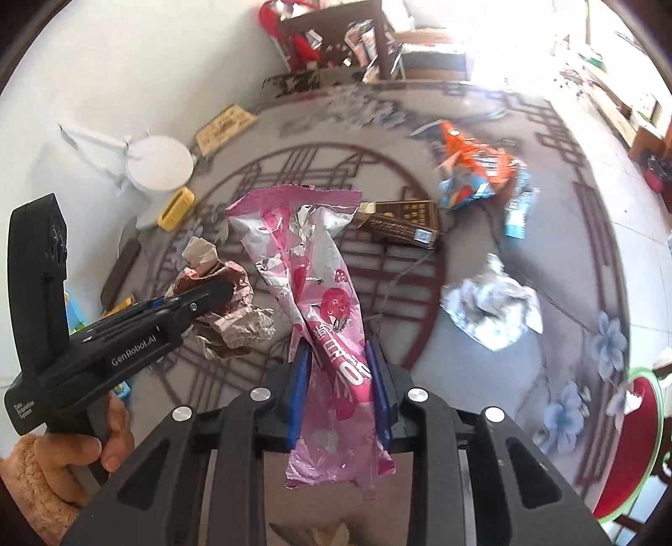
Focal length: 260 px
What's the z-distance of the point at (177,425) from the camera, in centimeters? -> 5.8 centimeters
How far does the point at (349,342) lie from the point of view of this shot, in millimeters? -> 111 millimeters
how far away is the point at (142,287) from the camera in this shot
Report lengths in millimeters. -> 377 millimeters
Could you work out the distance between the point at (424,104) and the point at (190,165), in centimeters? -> 49.5 centimeters
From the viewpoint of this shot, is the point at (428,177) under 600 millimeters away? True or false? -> true
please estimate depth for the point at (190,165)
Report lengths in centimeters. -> 46.6 centimeters
